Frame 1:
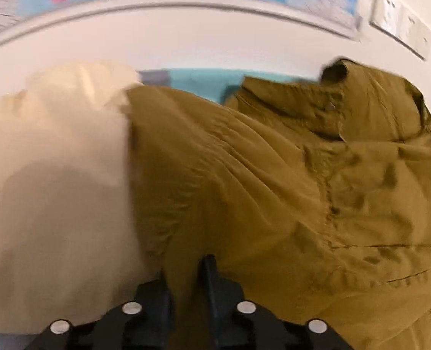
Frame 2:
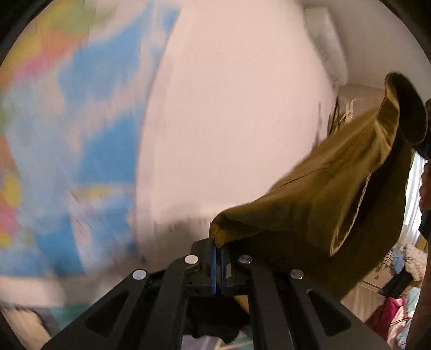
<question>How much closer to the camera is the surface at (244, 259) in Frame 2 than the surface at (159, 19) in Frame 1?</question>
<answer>14.9 cm</answer>
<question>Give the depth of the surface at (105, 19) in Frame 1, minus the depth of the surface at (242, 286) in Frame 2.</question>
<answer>13.8 cm</answer>
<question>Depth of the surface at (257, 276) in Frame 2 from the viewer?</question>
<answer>roughly 6.5 cm</answer>
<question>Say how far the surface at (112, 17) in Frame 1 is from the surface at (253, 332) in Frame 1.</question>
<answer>roughly 30.4 cm</answer>
